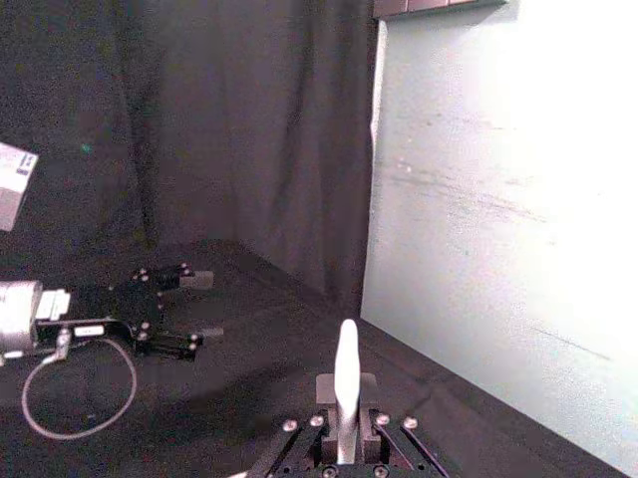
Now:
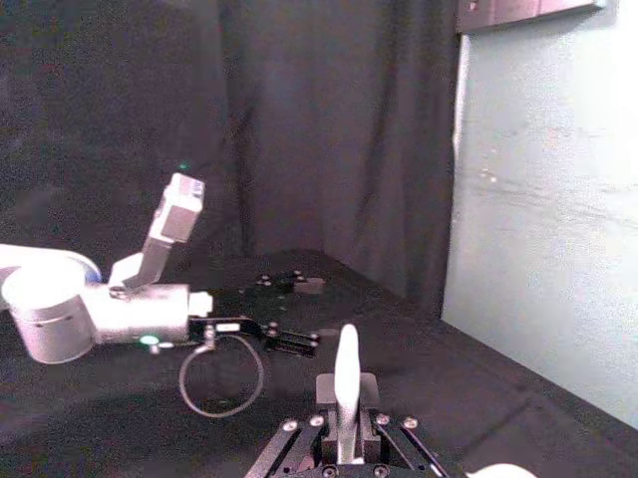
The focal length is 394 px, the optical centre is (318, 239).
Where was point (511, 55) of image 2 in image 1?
[426, 43]
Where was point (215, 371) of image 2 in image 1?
[80, 383]
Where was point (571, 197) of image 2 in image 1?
[480, 188]
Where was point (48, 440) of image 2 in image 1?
out of view
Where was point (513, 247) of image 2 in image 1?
[428, 238]
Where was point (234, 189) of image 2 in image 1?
[132, 173]
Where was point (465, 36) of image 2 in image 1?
[382, 21]
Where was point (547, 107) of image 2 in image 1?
[459, 97]
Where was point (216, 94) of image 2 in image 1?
[106, 62]
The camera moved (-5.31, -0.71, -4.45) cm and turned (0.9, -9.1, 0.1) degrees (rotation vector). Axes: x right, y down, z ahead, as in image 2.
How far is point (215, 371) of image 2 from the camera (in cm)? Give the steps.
Match in image 1: (80, 383)
Lens distortion: small
With the camera's turn undone = (80, 383) rotated by (-0.9, 9.1, -0.1) degrees = (158, 379)
Disparity in x = 158 - 215 = -57 px
Pixels from centre = 158 - 318 = -160 px
Depth = (focal length * move right - pixels from centre * move ahead) / disparity = (394 * (-5.31) - (-160) * (-4.45)) / (-57) = (-2092.14 - 712) / (-57) = -2804.14 / (-57) = 49.2 cm
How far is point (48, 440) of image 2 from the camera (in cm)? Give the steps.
Match in image 1: out of view, so can't triangulate
Depth: about 39.9 cm
